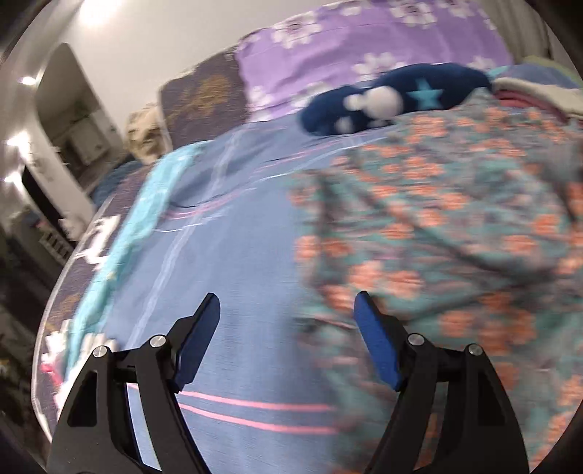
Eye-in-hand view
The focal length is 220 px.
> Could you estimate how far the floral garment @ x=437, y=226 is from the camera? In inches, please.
5.1
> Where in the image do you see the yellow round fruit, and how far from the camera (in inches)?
Not visible.
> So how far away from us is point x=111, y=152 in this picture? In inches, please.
104.4
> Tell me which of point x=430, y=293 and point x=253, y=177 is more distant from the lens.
point x=253, y=177
